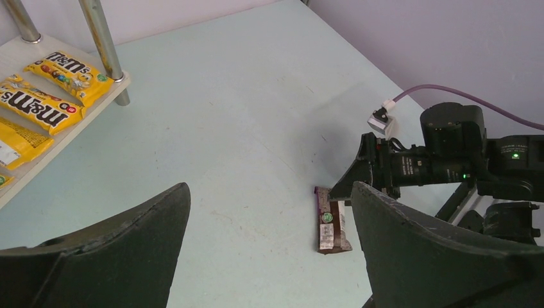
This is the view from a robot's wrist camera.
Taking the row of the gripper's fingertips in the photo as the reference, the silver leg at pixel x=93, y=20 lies above it.
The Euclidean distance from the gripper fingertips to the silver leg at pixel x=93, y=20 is 394 mm.
